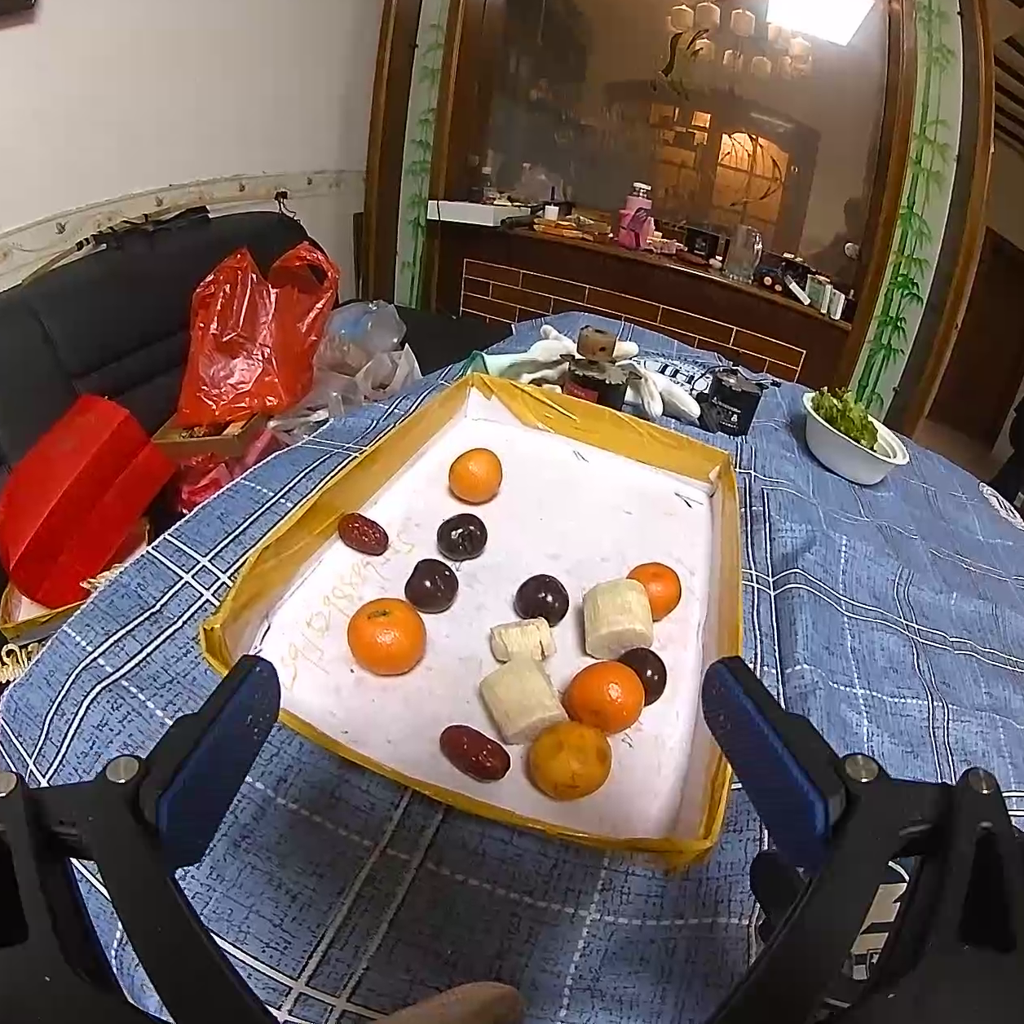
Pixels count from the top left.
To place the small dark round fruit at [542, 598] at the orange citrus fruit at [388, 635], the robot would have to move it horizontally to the left in the image.
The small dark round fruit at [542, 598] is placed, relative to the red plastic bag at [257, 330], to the right in this shot.
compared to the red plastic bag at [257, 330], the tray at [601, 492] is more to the right in this shot.
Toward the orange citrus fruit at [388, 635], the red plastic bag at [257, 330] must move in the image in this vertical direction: down.
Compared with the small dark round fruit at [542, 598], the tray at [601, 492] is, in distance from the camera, farther.
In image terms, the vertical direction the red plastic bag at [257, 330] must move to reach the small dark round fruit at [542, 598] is down.
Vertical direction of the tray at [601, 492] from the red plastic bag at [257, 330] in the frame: down
